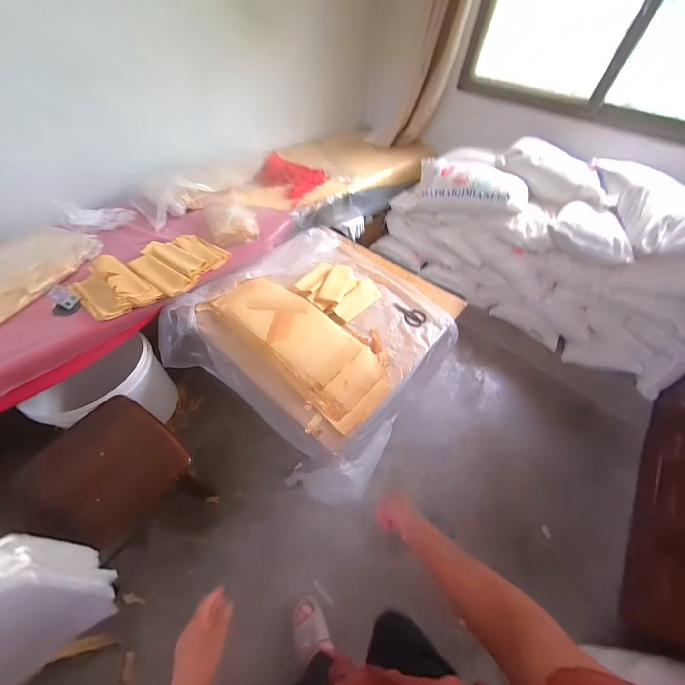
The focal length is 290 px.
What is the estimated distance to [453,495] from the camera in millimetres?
1404

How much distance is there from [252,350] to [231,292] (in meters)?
0.373

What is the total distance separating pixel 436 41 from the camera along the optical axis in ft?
6.261

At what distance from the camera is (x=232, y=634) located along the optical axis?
1.093 metres

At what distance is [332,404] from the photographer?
1014 millimetres

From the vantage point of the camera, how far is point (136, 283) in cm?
110.4

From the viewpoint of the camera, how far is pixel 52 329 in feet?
3.353

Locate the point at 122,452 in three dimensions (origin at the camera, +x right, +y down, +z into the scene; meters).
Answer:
(-0.749, 0.373, 0.978)

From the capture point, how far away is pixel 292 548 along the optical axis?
1267 millimetres

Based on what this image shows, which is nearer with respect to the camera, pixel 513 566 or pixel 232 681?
pixel 232 681

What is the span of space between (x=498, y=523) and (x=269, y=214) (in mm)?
1902

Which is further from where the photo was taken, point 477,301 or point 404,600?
point 477,301

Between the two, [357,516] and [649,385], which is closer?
[357,516]

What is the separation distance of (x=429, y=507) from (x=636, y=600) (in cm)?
88.6

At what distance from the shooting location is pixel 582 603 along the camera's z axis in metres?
1.069

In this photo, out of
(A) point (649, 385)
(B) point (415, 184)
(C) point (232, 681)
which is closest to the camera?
(C) point (232, 681)

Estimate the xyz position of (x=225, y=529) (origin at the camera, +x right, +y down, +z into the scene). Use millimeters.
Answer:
(-508, 812, 1252)

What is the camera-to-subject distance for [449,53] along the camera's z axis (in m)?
1.911

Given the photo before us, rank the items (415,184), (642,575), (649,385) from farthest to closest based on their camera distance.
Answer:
(415,184) > (649,385) > (642,575)

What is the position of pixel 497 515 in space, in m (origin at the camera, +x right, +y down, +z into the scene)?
(0.719, 0.802, 1.336)

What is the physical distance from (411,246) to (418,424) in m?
1.424

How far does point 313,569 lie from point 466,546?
0.675 metres

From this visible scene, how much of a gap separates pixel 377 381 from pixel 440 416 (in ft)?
2.265
